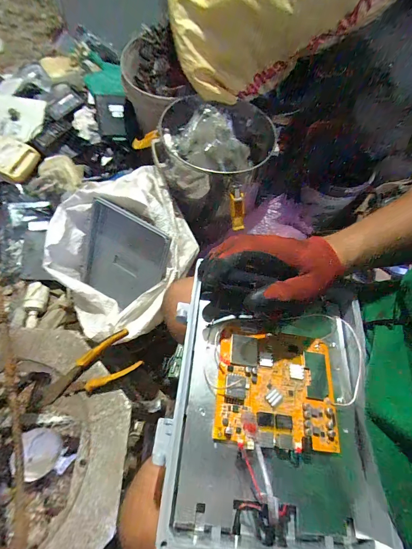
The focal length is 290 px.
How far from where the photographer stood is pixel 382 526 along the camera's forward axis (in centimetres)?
26.8

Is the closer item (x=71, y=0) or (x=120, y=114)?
(x=120, y=114)

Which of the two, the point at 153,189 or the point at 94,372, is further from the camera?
the point at 153,189

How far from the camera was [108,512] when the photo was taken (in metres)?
0.401

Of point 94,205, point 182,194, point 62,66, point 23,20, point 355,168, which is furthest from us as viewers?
point 23,20

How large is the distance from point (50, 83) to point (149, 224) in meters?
0.818

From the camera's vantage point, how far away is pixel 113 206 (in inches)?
24.58

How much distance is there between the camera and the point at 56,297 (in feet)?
2.938

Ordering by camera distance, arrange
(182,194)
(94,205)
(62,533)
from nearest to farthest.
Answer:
(62,533) → (94,205) → (182,194)

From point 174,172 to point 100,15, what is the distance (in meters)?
0.834

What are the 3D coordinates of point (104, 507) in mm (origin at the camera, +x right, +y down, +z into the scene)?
(-142, 327, 404)

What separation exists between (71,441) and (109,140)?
3.000 feet

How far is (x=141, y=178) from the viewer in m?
0.685

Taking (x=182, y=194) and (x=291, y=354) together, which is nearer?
(x=291, y=354)

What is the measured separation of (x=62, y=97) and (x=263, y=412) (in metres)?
1.165

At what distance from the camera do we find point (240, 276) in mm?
340

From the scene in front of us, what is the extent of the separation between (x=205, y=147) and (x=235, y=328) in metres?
0.524

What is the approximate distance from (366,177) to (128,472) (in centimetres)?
106.5

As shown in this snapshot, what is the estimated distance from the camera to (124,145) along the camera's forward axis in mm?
986

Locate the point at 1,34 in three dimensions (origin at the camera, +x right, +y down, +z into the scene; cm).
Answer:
(-100.4, -118.1, 141.9)

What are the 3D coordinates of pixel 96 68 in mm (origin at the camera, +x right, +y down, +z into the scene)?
(-410, -768, 1078)

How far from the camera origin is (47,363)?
1.592ft

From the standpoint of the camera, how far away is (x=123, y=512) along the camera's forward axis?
30.9 centimetres
